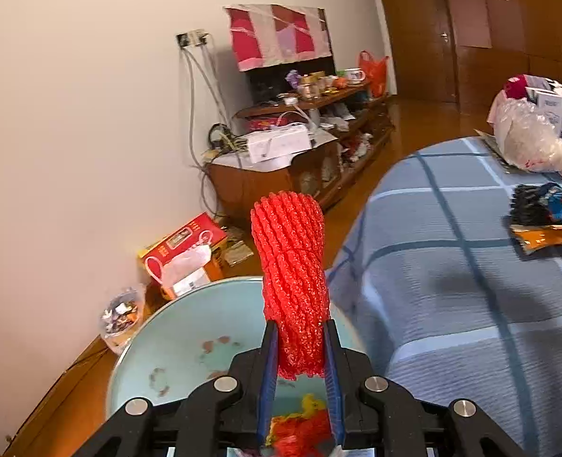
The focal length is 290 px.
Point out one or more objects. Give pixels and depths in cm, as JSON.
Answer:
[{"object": "blue checked tablecloth", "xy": [465, 301], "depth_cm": 18.0}, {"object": "pale blue enamel basin", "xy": [167, 349], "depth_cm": 27.3}]

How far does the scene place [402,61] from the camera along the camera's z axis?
328.2 cm

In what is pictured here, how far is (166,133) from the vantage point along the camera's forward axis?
120.5cm

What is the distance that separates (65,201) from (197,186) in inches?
25.98

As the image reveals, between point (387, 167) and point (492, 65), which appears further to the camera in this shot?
point (492, 65)

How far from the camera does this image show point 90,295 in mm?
997

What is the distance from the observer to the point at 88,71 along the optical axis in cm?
84.4

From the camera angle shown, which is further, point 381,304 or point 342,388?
point 381,304

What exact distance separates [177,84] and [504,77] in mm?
3184

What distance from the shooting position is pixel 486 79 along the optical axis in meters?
2.330

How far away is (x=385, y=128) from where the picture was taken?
2077mm

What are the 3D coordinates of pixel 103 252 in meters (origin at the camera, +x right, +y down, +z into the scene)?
(-0.730, 0.080, 1.040)

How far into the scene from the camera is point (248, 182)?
1.297 metres

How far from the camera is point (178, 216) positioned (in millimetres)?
1328

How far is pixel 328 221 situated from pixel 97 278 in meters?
1.089

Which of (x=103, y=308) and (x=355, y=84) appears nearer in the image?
(x=103, y=308)

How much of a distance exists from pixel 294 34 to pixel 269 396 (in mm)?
1842

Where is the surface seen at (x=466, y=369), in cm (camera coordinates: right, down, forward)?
(11.5, 8.5, 13.9)
